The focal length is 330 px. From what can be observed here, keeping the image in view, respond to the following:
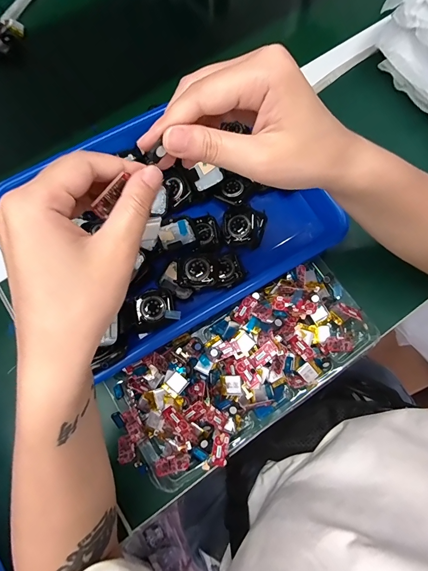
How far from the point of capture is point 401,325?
72.6cm

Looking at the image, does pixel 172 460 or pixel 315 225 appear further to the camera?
pixel 315 225

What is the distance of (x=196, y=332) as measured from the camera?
0.341 metres

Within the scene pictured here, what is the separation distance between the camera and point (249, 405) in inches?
12.52

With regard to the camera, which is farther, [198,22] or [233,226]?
[198,22]

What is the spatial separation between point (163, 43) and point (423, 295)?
78.6cm

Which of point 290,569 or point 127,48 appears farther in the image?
point 127,48

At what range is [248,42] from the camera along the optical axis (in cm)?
83.2

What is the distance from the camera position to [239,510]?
0.437 metres

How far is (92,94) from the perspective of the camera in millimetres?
691

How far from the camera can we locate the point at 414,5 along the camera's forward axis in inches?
14.22

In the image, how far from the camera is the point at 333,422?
0.396m

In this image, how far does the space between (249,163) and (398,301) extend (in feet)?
0.852

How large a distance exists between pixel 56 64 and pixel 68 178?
62.9cm

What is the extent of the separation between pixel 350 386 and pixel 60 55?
75.9cm

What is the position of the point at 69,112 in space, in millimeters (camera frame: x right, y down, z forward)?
(-295, -354, 667)

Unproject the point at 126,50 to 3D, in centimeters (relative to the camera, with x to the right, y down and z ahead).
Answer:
(-19.3, -52.0, 72.3)

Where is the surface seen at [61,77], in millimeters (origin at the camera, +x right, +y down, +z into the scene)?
(-295, -402, 633)

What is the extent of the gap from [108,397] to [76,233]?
223 mm

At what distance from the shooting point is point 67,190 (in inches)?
6.21

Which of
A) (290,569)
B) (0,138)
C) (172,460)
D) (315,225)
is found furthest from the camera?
(0,138)

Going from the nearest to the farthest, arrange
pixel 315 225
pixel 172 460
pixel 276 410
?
pixel 172 460, pixel 276 410, pixel 315 225

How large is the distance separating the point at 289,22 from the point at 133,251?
93.4cm
